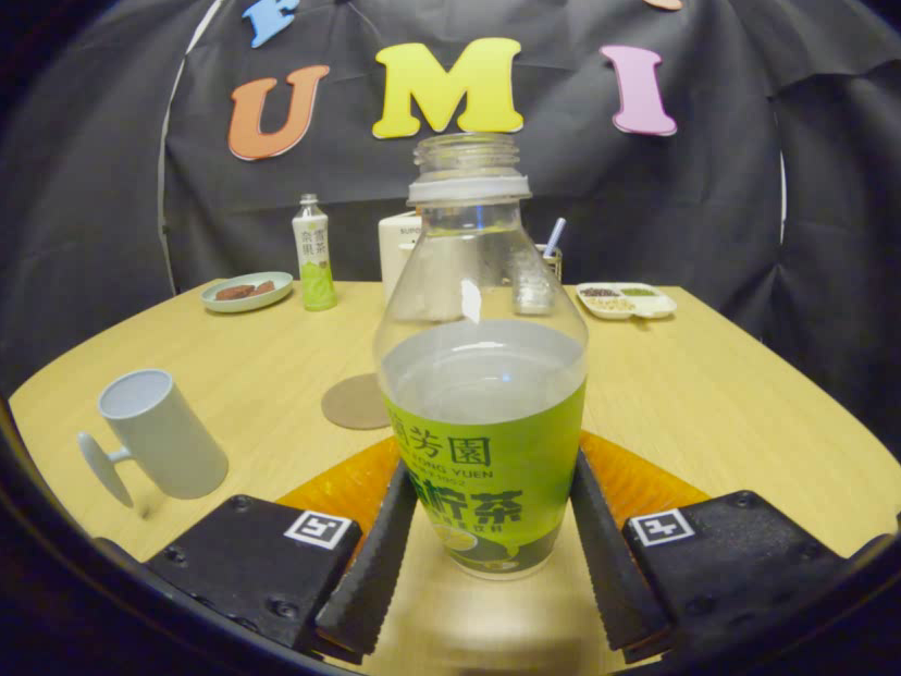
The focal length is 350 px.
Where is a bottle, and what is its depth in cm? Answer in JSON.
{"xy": [482, 331], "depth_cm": 8.7}
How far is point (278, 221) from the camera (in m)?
0.716
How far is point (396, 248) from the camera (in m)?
0.464
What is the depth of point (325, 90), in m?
0.633
